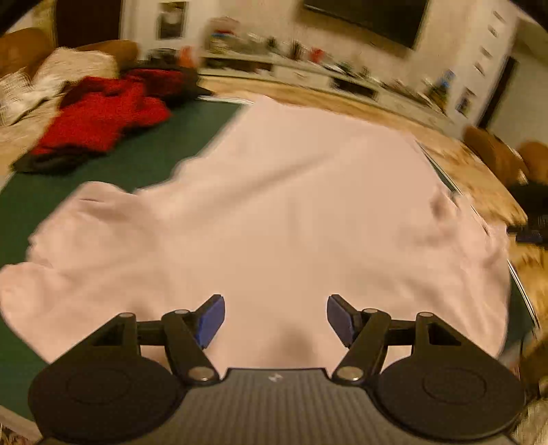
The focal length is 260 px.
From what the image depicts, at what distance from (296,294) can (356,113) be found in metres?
0.66

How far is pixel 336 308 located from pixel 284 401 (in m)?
0.07

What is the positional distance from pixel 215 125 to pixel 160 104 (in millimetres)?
107

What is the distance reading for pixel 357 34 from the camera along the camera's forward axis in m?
1.67

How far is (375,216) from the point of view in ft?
1.01

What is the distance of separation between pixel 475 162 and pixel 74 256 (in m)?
1.20

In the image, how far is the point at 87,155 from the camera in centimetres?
26.9

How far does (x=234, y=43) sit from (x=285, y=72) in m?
0.49

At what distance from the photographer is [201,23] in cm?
147.2

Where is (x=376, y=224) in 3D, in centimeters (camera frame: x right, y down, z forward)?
(12.4, -1.4, 29.8)

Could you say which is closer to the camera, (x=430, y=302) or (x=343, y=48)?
(x=430, y=302)

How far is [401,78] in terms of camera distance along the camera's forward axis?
1999 millimetres

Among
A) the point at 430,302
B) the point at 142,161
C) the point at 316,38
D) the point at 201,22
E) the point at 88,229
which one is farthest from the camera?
the point at 316,38

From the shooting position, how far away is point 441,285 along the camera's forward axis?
0.815 feet

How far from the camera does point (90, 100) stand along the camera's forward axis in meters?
0.29

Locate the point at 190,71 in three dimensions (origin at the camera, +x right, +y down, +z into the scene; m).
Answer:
(-0.175, -0.330, 0.414)

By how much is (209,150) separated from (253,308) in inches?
9.28

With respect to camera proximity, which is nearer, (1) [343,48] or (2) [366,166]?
(2) [366,166]

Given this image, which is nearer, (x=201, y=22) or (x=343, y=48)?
(x=201, y=22)

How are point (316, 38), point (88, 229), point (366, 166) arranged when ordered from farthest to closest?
point (316, 38)
point (366, 166)
point (88, 229)

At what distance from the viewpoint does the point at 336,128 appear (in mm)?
484

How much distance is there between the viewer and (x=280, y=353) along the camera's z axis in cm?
17.1

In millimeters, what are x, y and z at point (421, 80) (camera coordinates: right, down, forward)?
(1527, -1630, 1982)
